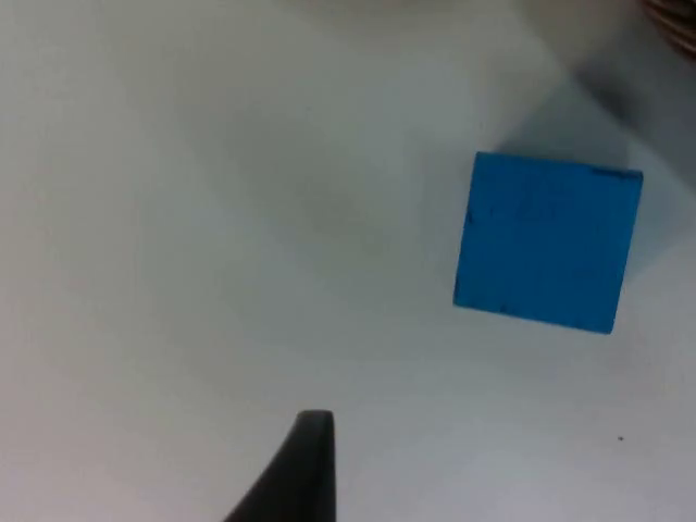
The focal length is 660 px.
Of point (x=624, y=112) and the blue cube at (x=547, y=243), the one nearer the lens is the blue cube at (x=547, y=243).
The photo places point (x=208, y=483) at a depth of 31 centimeters.
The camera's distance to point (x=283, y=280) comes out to 28 centimeters.
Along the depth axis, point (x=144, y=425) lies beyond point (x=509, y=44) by 7 centimeters.
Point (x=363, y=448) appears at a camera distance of 28 centimeters.
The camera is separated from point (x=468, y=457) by 27 centimeters.
